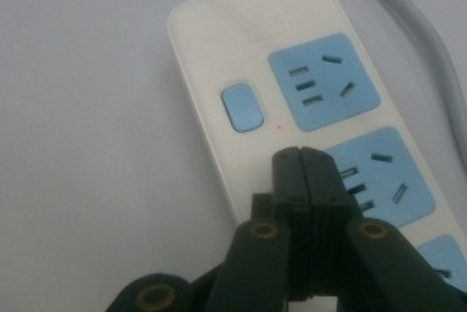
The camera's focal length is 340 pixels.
From the camera, how far is the blue switch (centimeters)? Digits only. Answer: 12.0
What is the depth value of the white power strip (centimeters)? Digits only. Answer: 12.7
How wide does the hand have to open to take the blue switch (centimeters)? Digits only. Answer: 1.2
Need to know how long the blue switch is before moving on. [centimeters] Digits only. Answer: 1.7
